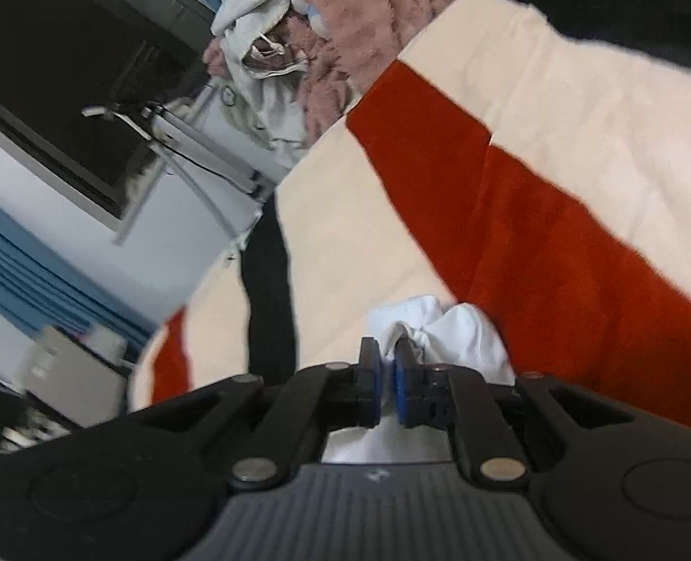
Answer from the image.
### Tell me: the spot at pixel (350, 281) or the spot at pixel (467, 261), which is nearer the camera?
The spot at pixel (467, 261).

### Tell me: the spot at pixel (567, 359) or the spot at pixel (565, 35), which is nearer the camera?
The spot at pixel (567, 359).

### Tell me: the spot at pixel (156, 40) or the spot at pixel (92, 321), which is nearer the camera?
The spot at pixel (156, 40).

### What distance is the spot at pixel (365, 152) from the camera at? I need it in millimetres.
371 mm.

